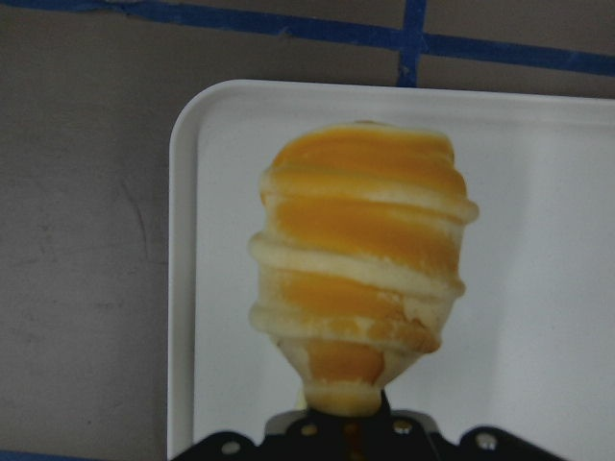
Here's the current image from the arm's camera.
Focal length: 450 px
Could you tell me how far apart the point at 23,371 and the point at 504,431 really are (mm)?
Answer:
237
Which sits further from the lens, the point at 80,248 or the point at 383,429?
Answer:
point at 80,248
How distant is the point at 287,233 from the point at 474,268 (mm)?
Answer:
142
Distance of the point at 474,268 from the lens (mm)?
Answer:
230
